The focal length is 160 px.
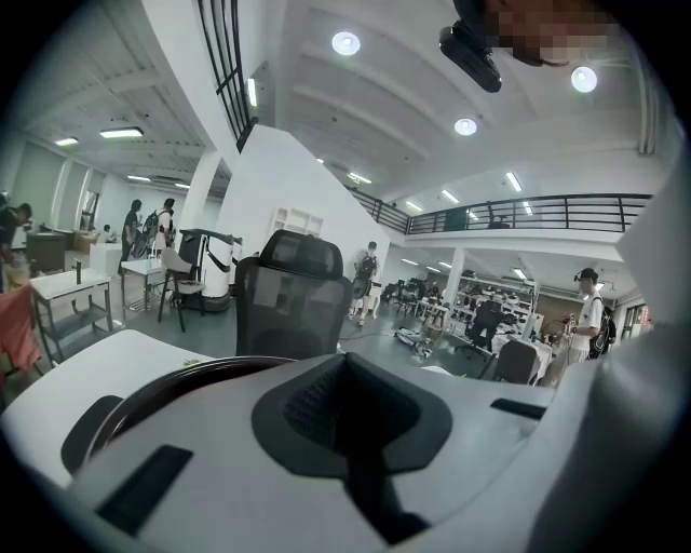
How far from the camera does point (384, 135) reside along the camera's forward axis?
4.49 metres

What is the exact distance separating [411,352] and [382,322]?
1.27 meters

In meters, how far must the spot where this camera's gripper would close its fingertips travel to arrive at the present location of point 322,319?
0.63

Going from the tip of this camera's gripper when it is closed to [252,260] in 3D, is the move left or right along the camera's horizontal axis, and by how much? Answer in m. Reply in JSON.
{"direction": "left", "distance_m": 0.376}

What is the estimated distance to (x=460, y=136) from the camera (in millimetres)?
3445

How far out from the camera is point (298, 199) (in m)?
3.17

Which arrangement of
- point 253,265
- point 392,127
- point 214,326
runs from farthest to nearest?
point 392,127
point 214,326
point 253,265

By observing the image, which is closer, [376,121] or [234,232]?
[234,232]

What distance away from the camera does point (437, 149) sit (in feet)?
14.14

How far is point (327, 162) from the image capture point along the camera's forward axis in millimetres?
5742

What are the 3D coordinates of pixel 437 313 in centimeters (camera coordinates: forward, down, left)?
(337.5, 97.0, -215.3)

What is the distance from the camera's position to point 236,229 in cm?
282.6

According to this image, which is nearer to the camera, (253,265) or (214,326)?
(253,265)

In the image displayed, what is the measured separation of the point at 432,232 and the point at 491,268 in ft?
7.71

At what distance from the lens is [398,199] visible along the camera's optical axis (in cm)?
570.6

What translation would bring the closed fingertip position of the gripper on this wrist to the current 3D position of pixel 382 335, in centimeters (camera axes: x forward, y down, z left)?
(270.8, 111.3, -70.5)

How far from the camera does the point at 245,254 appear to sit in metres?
2.92

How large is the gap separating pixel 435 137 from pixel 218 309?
694.6cm

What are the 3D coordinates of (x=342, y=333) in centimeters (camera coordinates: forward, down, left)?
(252.8, 99.4, 1.2)

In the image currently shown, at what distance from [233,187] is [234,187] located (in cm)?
2.4

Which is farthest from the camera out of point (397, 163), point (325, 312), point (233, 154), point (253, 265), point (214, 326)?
point (397, 163)

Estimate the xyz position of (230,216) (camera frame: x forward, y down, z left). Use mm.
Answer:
(2761, -1082, 2223)

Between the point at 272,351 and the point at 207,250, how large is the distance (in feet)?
6.19

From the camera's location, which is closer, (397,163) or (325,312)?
(325,312)

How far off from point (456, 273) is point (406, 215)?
9.603 feet

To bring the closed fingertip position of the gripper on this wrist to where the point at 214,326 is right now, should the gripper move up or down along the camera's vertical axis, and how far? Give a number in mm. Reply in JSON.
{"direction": "down", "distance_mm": 598}

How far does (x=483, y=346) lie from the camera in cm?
231.3
